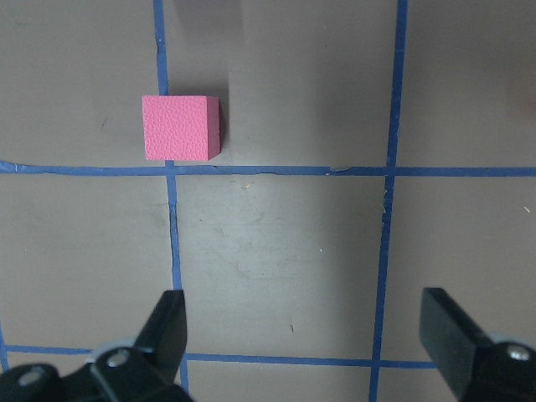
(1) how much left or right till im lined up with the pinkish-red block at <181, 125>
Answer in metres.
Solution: 0.102 metres to the left
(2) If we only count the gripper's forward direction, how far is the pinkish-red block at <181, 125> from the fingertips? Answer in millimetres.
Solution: ~216 millimetres
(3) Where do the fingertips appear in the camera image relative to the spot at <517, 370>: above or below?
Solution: above
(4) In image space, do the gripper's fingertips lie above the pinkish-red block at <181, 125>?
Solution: no
